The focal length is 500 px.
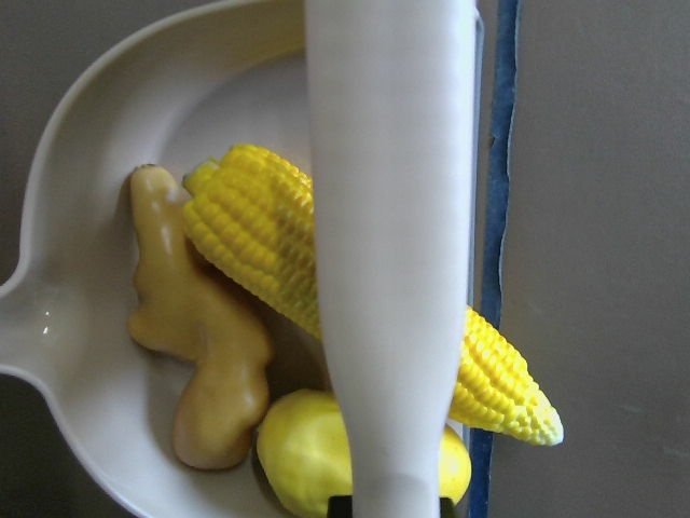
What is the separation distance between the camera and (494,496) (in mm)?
258

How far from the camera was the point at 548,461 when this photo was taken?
252mm

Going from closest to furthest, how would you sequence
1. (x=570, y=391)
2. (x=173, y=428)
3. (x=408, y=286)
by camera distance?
1. (x=408, y=286)
2. (x=173, y=428)
3. (x=570, y=391)

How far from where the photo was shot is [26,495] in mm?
284

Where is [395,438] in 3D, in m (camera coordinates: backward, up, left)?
(-0.107, -0.039, -0.010)

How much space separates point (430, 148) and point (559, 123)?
5.65 inches

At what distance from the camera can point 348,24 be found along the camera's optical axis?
10.0cm

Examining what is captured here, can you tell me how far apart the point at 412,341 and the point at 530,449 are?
0.185 m

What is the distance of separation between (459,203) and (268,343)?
5.63 inches

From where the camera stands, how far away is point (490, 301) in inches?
9.34

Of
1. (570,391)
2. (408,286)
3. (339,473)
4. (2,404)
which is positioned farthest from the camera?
(2,404)

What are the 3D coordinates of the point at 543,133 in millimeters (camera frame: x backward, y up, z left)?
(-219, 55, -87)

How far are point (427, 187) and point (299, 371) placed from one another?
6.53 inches

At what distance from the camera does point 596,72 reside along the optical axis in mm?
213

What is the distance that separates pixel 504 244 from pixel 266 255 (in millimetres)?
113

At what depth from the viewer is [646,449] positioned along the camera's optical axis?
24.6 centimetres

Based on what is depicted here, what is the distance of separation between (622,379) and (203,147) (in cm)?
22.6

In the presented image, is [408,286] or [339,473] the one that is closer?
[408,286]

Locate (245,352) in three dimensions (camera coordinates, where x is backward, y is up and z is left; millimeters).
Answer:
(-219, -42, 44)

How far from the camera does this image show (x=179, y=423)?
0.716 feet

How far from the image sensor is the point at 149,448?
21.9 centimetres

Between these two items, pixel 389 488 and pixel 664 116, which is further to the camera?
pixel 664 116

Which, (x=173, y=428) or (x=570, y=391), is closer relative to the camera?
(x=173, y=428)
